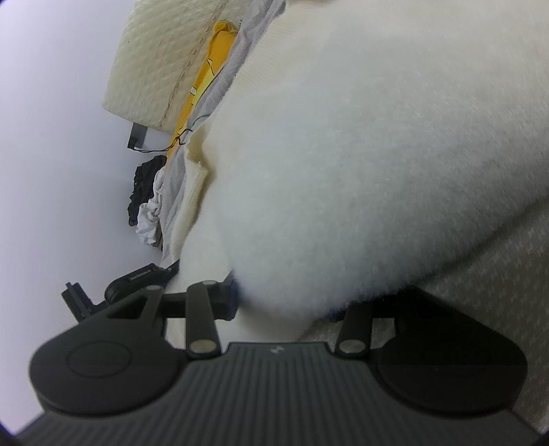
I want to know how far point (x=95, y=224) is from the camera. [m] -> 1.144 m
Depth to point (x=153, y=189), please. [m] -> 1.176 m
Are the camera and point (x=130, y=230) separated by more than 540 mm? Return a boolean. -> true
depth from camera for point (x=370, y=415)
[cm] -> 3.5 cm
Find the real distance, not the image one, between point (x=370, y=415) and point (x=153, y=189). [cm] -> 133.2 cm
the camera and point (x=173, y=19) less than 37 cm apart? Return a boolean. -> false
